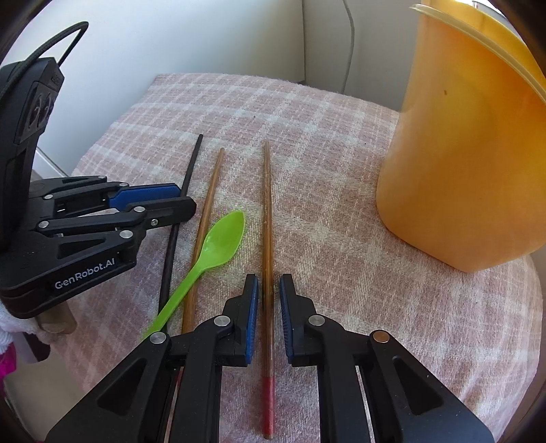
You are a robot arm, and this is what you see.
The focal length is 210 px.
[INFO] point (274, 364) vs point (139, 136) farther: point (139, 136)
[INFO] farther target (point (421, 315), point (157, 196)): point (157, 196)
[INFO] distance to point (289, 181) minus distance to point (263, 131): -0.9 inches
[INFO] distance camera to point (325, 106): 7.3 inches
